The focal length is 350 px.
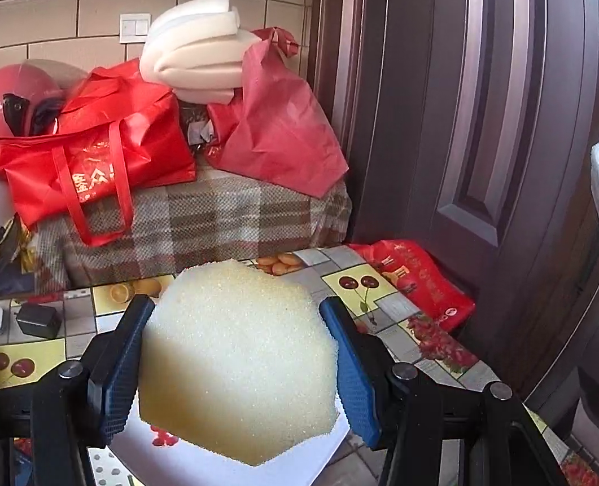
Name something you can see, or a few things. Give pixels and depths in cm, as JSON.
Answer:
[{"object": "yellow sponge", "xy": [240, 360], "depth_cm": 9.5}]

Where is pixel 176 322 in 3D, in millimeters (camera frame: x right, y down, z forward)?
(-36, 24, 98)

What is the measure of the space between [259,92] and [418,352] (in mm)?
570

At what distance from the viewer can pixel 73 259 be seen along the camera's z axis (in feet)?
2.067

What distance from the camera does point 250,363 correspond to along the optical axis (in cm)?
9.5

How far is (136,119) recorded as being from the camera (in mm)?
566

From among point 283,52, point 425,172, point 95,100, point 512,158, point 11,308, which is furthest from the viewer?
point 425,172

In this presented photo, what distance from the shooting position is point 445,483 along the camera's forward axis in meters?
0.348

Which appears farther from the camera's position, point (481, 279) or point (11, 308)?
point (481, 279)

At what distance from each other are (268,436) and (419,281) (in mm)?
868

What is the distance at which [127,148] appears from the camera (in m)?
0.563

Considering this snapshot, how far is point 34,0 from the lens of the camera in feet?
1.715

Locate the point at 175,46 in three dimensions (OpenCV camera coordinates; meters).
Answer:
(-0.240, -0.404, 0.597)

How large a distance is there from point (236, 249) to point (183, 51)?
46.0 cm

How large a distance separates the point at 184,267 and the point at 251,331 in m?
0.703

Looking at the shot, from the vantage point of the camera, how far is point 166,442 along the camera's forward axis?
13.75 inches

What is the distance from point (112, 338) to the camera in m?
0.083

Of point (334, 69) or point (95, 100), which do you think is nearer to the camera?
point (95, 100)
